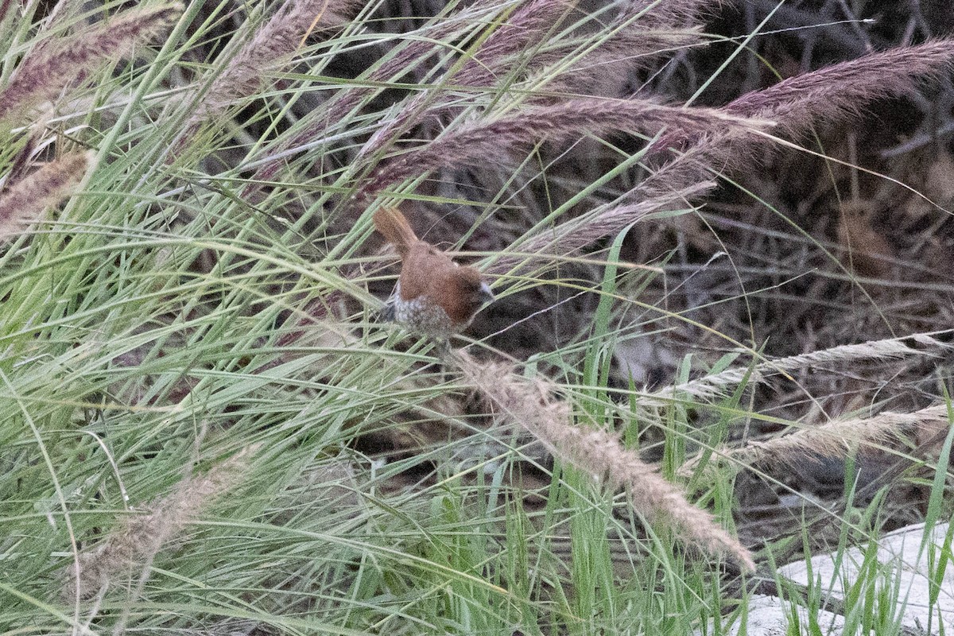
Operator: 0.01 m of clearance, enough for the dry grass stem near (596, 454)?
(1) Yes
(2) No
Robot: (2)
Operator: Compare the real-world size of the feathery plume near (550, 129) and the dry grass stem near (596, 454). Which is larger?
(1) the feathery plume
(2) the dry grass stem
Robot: (1)
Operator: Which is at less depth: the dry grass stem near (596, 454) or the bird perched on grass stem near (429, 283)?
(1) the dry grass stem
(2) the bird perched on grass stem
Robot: (1)
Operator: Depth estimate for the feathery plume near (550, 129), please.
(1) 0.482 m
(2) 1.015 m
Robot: (2)
